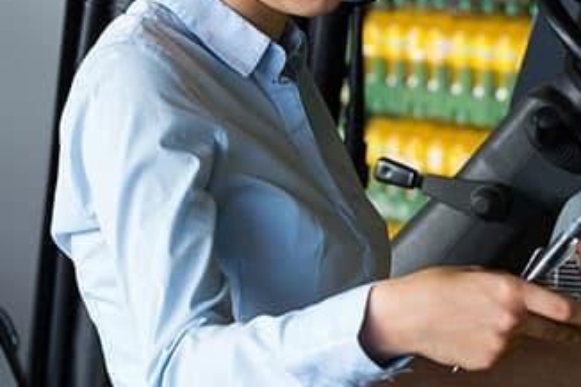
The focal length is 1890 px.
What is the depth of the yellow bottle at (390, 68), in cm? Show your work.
Endpoints: (390, 12), (392, 115)
Physical size: about 36.7 cm
Size in the image = sqrt((392 - 390)^2 + (115 - 12)^2) = 103 px
Depth = focal length * physical size / size in the image = 1890 * 36.7 / 103 = 673.4 cm
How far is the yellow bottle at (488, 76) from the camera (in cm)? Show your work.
Endpoints: (477, 31), (501, 113)
Physical size: about 29.0 cm
Size in the image = sqrt((501 - 477)^2 + (113 - 31)^2) = 85 px
Depth = focal length * physical size / size in the image = 1890 * 29.0 / 85 = 644.8 cm
